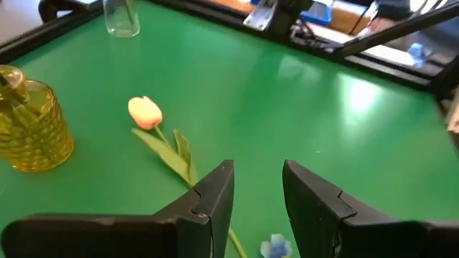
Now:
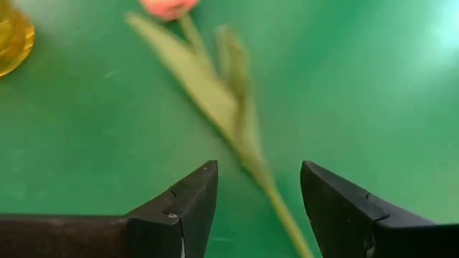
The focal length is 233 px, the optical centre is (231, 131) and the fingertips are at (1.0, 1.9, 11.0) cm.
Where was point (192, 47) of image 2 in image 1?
[162, 140]
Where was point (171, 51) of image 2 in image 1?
[151, 145]
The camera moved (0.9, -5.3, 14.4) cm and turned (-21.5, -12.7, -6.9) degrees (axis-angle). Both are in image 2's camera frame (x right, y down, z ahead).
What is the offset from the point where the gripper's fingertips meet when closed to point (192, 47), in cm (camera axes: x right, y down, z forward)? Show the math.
Match in image 1: (162, 140)
Lens distortion: small
With the camera's turn undone = (162, 140) rotated by (21.5, 12.7, 6.9) degrees = (218, 45)
Shift in x = 218 - 192 = 26 px
Pixels from centre = 218 - 231 = -13 px
Depth = (focal length * move right - pixels from centre * move ahead) / shift = (233 * 0.9 - (-13) * 14.4) / 26 = (209.7 - (-187.2)) / 26 = 396.9 / 26 = 15.3 cm
Right of the camera = (x - centre x) * depth / focal length = (192 - 231) * 15.3 / 233 = -2.6 cm
Down from the camera = (y - centre y) * depth / focal length = (47 - 131) * 15.3 / 233 = -5.5 cm
From the fingertips = (right, down, depth) - fingertips = (-2.6, -5.5, 15.3) - (1.0, 1.9, 11.0) = (-3.6, -7.4, 4.3) cm
If I closed now, would that point be between the fingertips? no
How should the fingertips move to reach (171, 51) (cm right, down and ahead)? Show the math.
Match in image 1: (151, 145)
Lens distortion: small
With the camera's turn undone = (151, 145) rotated by (21.5, 12.7, 6.9) degrees = (207, 50)
Shift in x = 207 - 171 = 36 px
Pixels from centre = 207 - 231 = -24 px
Depth = (focal length * move right - pixels from centre * move ahead) / shift = (233 * 0.9 - (-24) * 14.4) / 36 = (209.7 - (-345.6)) / 36 = 555.3 / 36 = 15.4 cm
Right of the camera = (x - centre x) * depth / focal length = (171 - 231) * 15.4 / 233 = -4.0 cm
Down from the camera = (y - centre y) * depth / focal length = (51 - 131) * 15.4 / 233 = -5.3 cm
From the fingertips = (right, down, depth) - fingertips = (-4.0, -5.3, 15.4) - (1.0, 1.9, 11.0) = (-5.0, -7.2, 4.4) cm
If I closed now, would that point be between the fingertips? no
